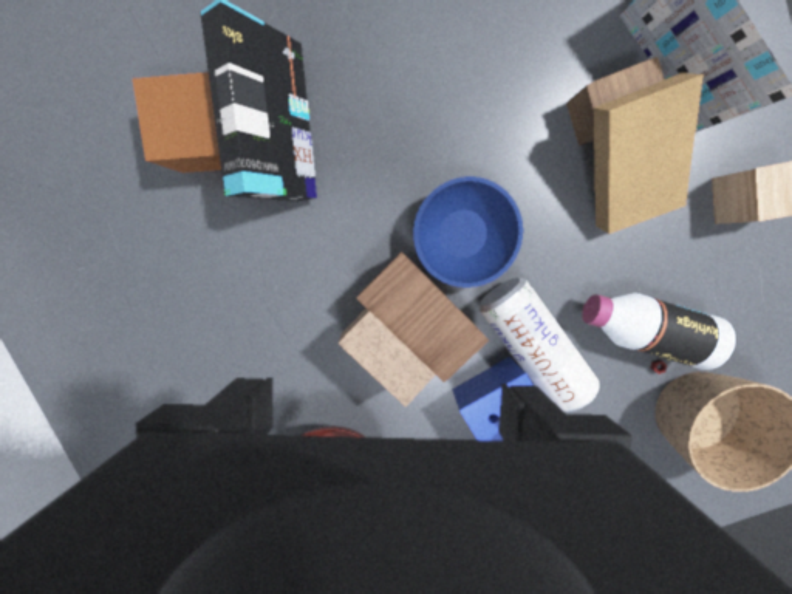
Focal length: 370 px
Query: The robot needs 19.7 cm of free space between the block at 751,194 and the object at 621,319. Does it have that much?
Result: no
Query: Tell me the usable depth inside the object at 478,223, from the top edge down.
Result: 2.9 cm
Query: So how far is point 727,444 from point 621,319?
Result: 20.7 cm
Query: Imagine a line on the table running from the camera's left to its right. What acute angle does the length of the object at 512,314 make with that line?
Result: 53°
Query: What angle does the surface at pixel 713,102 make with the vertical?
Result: 0°
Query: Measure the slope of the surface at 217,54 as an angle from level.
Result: 31°
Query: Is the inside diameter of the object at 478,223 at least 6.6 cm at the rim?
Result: yes
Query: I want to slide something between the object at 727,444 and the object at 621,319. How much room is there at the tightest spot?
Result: 1.3 cm
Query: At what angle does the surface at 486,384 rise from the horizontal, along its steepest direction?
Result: 90°
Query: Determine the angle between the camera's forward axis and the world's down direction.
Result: 8°
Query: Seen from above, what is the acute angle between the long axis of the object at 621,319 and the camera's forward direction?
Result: 78°
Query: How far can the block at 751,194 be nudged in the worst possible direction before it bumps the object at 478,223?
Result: 20.3 cm
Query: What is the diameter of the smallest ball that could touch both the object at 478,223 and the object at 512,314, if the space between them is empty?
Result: 1.4 cm
